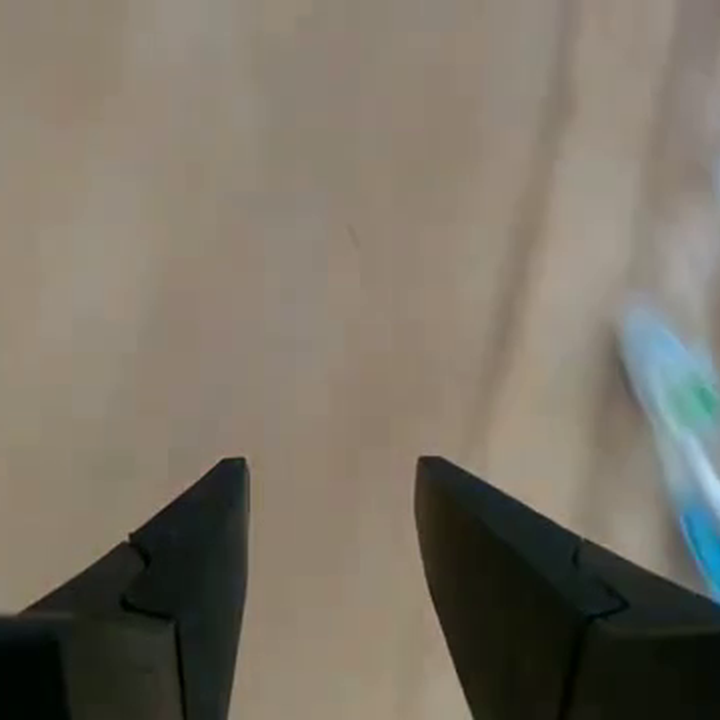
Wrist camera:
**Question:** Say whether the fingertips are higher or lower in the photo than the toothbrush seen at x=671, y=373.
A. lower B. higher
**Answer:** A. lower

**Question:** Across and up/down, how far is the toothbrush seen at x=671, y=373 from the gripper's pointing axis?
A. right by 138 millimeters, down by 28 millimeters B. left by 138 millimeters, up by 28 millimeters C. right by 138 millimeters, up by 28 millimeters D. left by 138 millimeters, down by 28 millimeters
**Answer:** A. right by 138 millimeters, down by 28 millimeters

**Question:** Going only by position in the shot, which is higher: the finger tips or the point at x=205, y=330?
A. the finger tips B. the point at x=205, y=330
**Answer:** B. the point at x=205, y=330

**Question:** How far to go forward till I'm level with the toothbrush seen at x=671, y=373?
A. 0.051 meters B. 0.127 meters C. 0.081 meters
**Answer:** B. 0.127 meters

